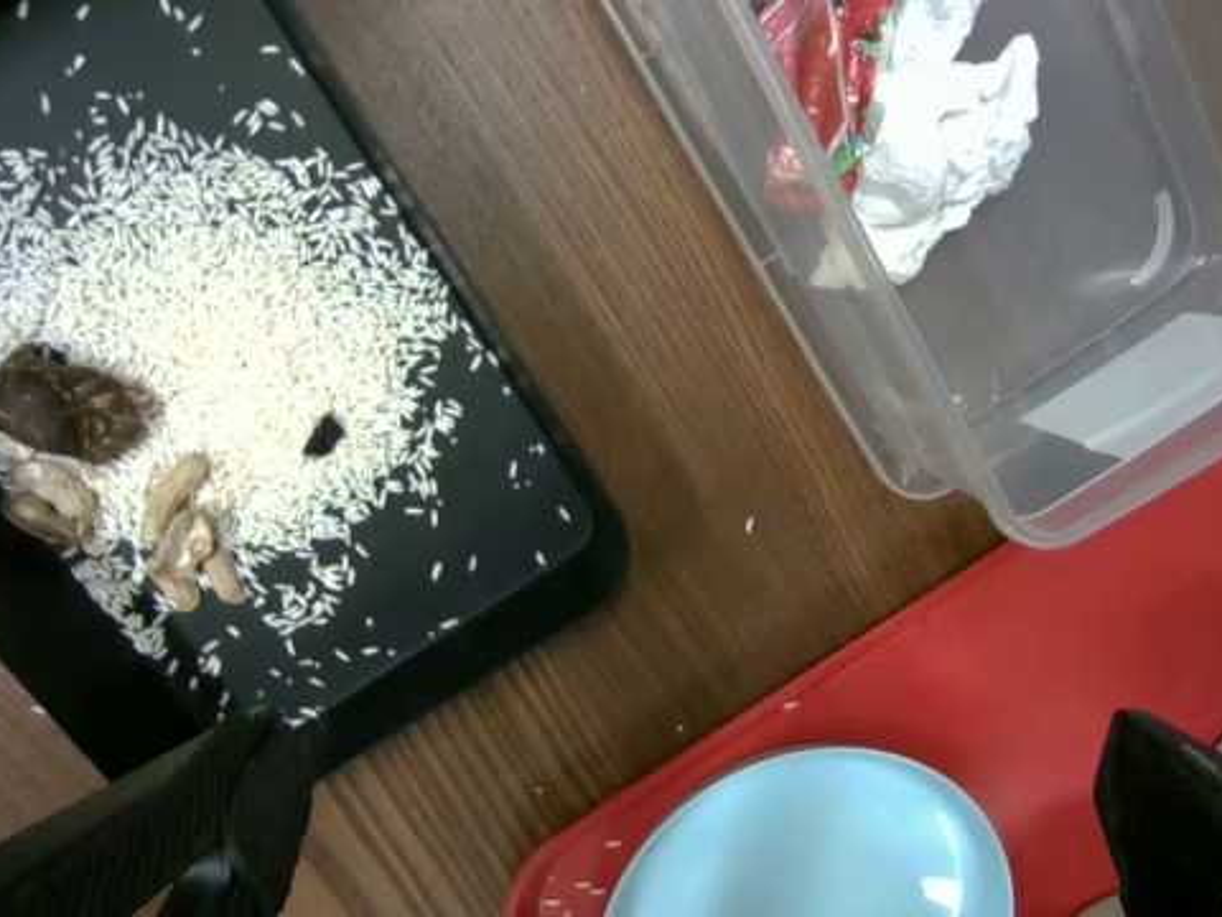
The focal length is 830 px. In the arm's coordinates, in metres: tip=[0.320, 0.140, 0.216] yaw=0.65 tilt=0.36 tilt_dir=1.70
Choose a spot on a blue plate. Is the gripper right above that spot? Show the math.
Blue plate: pixel (836, 831)
Going straight down, the gripper lands at: (588, 465)
Offset right in the picture ~ 0.107 m
Offset up in the picture ~ -0.165 m
Picture right, in the arm's axes = (cos(yaw), sin(yaw)) = (cos(0.65), sin(0.65)) = (0.796, 0.605)
Picture up, in the arm's axes = (-sin(yaw), cos(yaw)) = (-0.605, 0.796)
Move = offset right * picture right + offset up * picture up = 0.107 * (0.796, 0.605) + (-0.165) * (-0.605, 0.796) = (0.185, -0.067) m
New position = tip + move = (0.320, 0.140) + (0.185, -0.067) = (0.505, 0.073) m
Length of the move = sqrt(0.185**2 + (-0.067)**2) = 0.197 m
Lined up (within 0.02 m)? 0.197 >= 0.02, so no
